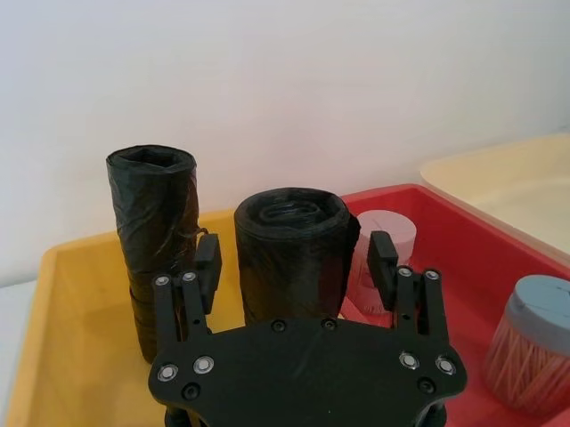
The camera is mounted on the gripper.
The actual distance between point x=489, y=264 and the garbage bag at x=289, y=253 is close to 11 in.
Relative to the camera, the garbage bag at x=289, y=253 sits at a depth of 6 in.
With point x=365, y=237 set to zero depth, point x=489, y=264 sits at 2 in.
By my estimate, point x=71, y=152 is 12 in from the camera.
The camera is separated from point x=230, y=146 by 15 in.
The distance of point x=15, y=400 from point x=470, y=326 is about 13 in.
Of point x=491, y=279 and point x=15, y=400, nearest the camera position is point x=15, y=400.
